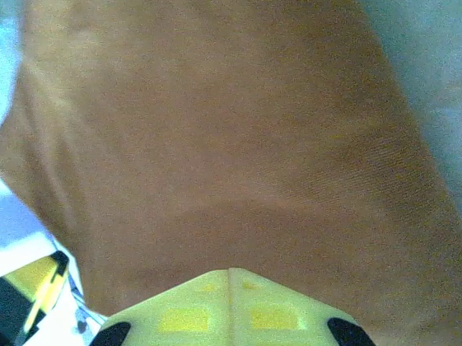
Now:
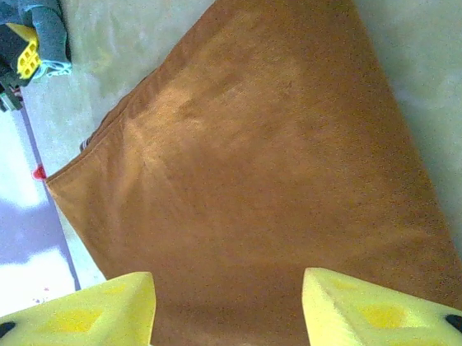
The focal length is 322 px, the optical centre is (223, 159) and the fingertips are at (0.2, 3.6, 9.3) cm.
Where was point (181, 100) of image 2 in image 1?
[61, 6]
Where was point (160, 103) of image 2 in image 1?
[42, 18]
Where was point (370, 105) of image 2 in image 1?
out of view
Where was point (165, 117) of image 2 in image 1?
[55, 38]
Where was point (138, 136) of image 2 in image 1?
[38, 72]
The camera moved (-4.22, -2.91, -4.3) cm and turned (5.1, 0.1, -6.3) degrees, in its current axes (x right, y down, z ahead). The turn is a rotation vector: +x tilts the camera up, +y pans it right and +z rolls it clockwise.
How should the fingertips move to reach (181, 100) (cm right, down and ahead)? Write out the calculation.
Same point in image 1: (61, 6)
Lens distortion: small
Corrected for the turn = (61, 6) rotated by (-5.1, -0.1, 6.3) degrees = (82, 24)
Parallax in x = 82 - 181 = -99 px
Pixels from centre = 82 - 223 = -141 px
Depth = (focal length * move right - pixels from centre * move ahead) / parallax = (322 * (-4.22) - (-141) * (-4.3)) / (-99) = (-1358.84 - 606.3) / (-99) = -1965.14 / (-99) = 19.8 cm
Right of the camera = (x - centre x) * depth / focal length = (181 - 223) * 19.8 / 322 = -2.6 cm
Down from the camera = (y - centre y) * depth / focal length = (100 - 159) * 19.8 / 322 = -3.6 cm
Offset = (right, down, depth) - fingertips = (-2.6, -3.6, 19.8) - (0.2, 3.6, 9.3) = (-2.8, -7.2, 10.5) cm
Between the fingers? no
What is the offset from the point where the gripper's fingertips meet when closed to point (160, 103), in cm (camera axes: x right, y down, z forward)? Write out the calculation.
Same point in image 1: (42, 18)
Lens distortion: small
Corrected for the turn = (42, 18) rotated by (-5.1, -0.1, 6.3) degrees = (62, 33)
Parallax in x = 62 - 160 = -98 px
Pixels from centre = 62 - 223 = -161 px
Depth = (focal length * move right - pixels from centre * move ahead) / parallax = (322 * (-4.22) - (-161) * (-4.3)) / (-98) = (-1358.84 - 692.3) / (-98) = -2051.14 / (-98) = 20.9 cm
Right of the camera = (x - centre x) * depth / focal length = (160 - 223) * 20.9 / 322 = -4.1 cm
Down from the camera = (y - centre y) * depth / focal length = (103 - 159) * 20.9 / 322 = -3.6 cm
Offset = (right, down, depth) - fingertips = (-4.1, -3.6, 20.9) - (0.2, 3.6, 9.3) = (-4.3, -7.2, 11.6) cm
Between the fingers? no
